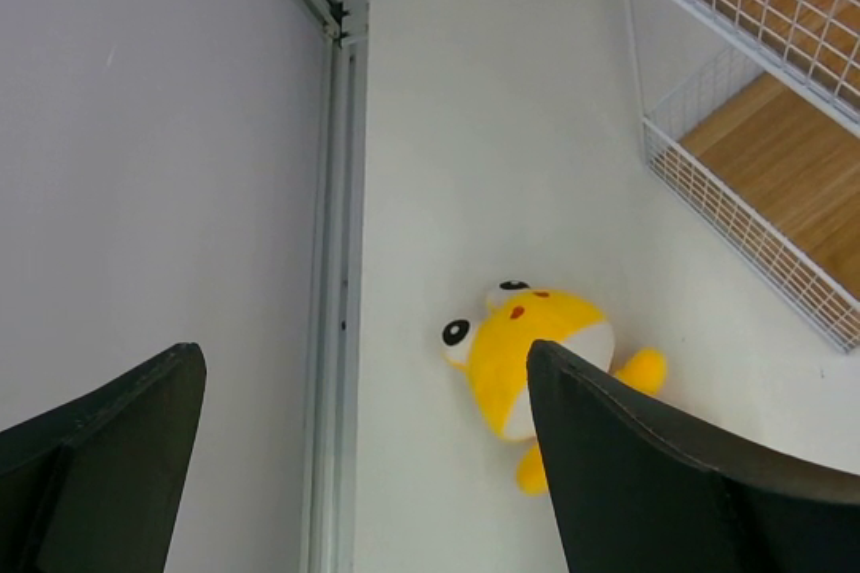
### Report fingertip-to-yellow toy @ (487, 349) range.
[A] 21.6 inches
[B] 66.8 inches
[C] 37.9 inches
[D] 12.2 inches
[D]

